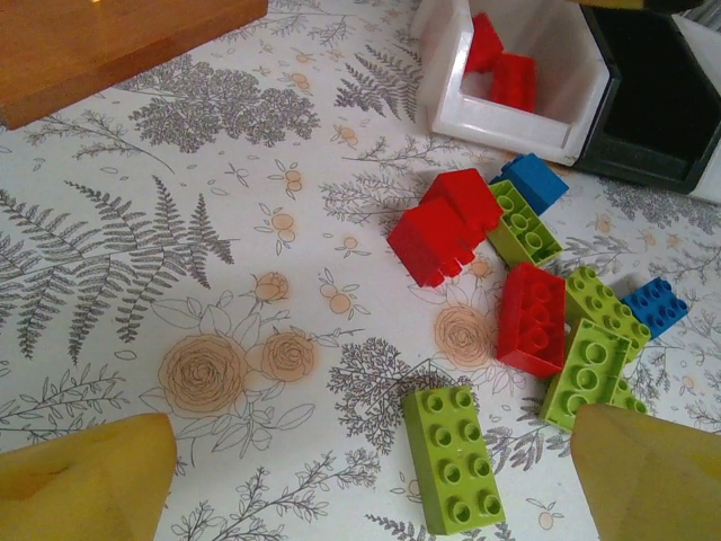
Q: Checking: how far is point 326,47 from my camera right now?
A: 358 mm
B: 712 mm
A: A
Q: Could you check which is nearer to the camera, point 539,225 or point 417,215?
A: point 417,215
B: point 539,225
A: A
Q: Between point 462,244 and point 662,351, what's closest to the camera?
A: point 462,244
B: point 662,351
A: A
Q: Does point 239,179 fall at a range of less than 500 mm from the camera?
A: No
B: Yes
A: B
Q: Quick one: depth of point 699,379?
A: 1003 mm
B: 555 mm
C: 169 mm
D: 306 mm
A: D
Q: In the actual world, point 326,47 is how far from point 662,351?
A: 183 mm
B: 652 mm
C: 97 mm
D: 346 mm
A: D
